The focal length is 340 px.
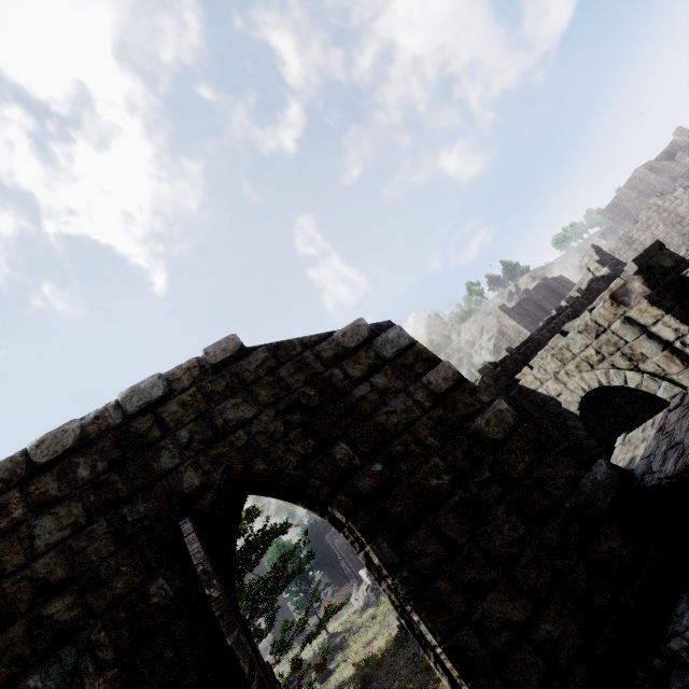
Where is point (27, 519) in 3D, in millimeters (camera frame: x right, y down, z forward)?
(-3717, 2051, 4039)

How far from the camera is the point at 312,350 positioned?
5.43m

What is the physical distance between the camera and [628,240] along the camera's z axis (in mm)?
27906

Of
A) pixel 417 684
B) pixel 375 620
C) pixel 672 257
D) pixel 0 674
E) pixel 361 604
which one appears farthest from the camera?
pixel 361 604

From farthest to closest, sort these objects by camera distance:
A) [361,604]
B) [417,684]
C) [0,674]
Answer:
[361,604], [417,684], [0,674]

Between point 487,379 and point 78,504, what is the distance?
11745mm

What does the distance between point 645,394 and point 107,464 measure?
14.6m

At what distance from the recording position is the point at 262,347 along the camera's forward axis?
5426mm

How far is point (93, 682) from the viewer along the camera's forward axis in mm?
3320

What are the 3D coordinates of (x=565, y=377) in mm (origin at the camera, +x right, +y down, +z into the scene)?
(6372, 946, 9922)

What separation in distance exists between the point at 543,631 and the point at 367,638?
744 inches

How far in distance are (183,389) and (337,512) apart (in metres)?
2.77

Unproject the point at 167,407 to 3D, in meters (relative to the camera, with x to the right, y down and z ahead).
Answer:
(-2.48, 0.88, 4.83)

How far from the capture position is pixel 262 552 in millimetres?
9617

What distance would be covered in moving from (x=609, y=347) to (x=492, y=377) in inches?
171

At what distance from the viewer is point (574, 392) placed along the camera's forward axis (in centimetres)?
982

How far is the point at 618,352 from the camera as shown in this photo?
8312 mm

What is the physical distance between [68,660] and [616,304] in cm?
1068

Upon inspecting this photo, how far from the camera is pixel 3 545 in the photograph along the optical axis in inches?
153

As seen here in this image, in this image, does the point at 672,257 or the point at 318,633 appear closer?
the point at 672,257

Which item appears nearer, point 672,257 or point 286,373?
point 286,373

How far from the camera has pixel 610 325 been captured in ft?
26.7

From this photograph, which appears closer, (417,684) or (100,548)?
(100,548)
